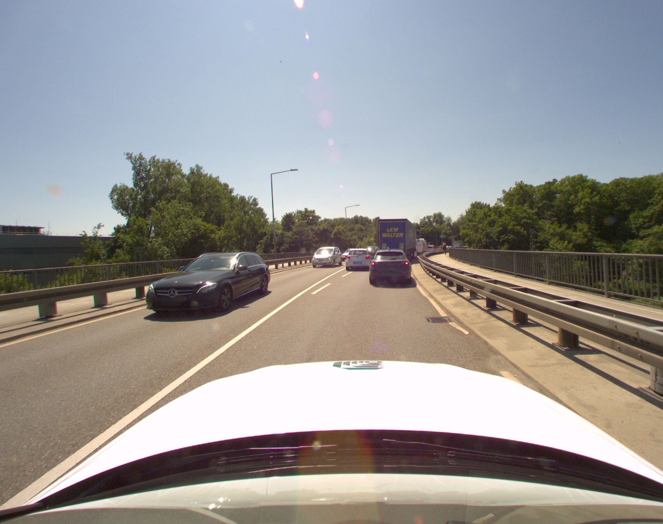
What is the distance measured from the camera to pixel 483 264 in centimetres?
1530

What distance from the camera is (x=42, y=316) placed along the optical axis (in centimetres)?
758

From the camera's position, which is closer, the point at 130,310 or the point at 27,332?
the point at 27,332

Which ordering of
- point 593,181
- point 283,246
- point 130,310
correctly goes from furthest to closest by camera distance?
point 593,181 → point 283,246 → point 130,310

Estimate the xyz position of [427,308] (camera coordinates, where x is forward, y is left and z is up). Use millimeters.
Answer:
(7294, -2343, -1109)

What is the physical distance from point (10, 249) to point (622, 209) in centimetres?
15025

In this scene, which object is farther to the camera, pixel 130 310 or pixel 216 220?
pixel 216 220

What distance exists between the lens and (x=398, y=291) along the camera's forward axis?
10460mm

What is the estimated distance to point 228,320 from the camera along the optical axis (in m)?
6.79

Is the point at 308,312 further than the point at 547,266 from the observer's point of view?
No

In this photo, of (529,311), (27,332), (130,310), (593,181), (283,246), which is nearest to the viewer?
(529,311)

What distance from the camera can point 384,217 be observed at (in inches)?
1064

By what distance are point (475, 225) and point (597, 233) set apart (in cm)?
3057

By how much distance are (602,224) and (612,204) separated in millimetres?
7048

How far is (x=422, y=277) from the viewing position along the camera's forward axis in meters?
14.0

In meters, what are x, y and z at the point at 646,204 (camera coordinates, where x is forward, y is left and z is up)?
(60.31, -68.40, 12.31)

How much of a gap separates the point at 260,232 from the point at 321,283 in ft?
168

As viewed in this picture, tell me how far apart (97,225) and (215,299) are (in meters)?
85.4

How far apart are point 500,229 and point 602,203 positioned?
94.6 ft

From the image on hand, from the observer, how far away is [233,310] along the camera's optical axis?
788 cm

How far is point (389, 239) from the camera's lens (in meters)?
27.1

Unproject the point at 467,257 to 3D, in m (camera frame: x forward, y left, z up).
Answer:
(19.25, -8.90, 0.32)

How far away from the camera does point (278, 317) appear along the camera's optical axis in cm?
708
